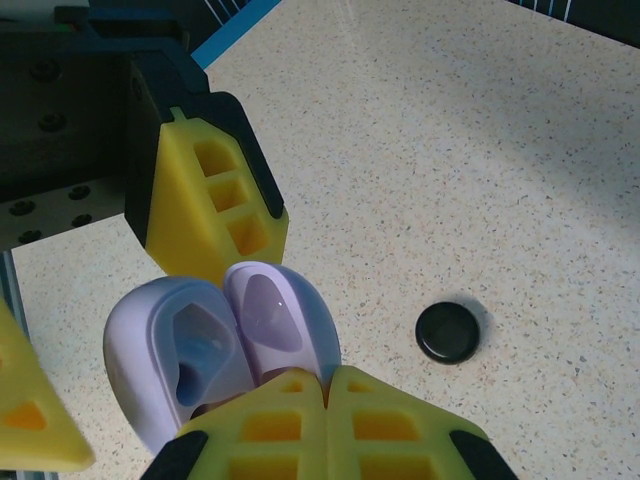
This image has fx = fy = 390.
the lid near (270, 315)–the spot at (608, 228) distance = 32.5 cm
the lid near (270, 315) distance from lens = 8.9 cm
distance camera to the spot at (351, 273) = 37.2 cm
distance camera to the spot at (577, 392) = 27.2 cm
